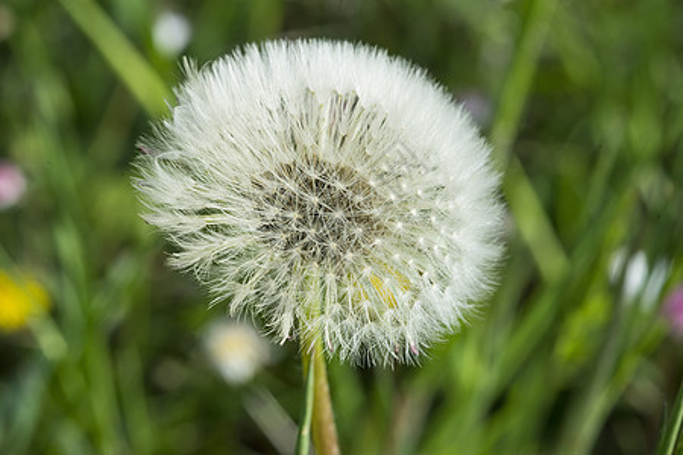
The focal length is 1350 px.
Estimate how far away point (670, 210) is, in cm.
21.8
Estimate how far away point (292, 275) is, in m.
0.166
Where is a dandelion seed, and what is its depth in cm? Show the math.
Pixel: (327, 196)
Opposite edges: (172, 114), (487, 284)
Apparent span = √((487 − 172)² + (284 − 114)²) = 358 px
Real span ≈ 4.5 cm
Depth = focal length × real span ÷ apparent span = 1350 × 4.5 ÷ 358 = 17.0 cm
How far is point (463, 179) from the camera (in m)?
0.174
